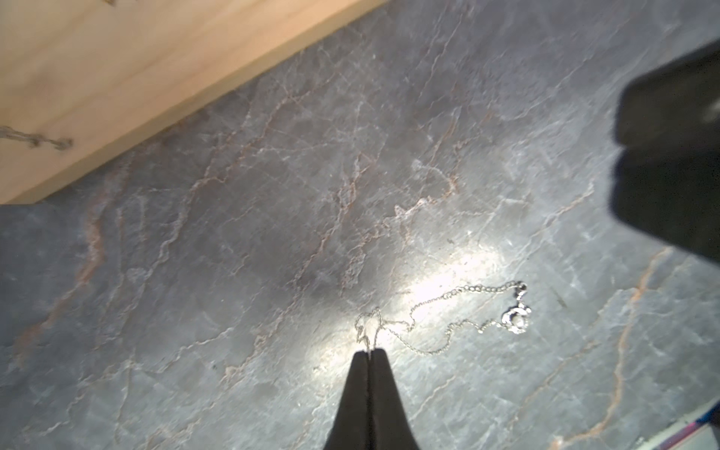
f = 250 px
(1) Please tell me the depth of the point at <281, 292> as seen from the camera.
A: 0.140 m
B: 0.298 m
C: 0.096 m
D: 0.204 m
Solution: A
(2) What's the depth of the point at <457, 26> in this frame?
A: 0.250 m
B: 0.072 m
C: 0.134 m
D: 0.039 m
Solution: C
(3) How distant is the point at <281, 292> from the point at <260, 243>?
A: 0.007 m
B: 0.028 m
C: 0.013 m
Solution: B
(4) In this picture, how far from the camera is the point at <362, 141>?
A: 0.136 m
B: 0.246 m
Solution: A
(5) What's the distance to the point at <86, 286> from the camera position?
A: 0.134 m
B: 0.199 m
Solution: A
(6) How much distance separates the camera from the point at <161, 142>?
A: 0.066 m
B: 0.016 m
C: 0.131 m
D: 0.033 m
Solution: C
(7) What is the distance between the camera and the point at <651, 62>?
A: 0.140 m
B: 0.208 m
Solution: A
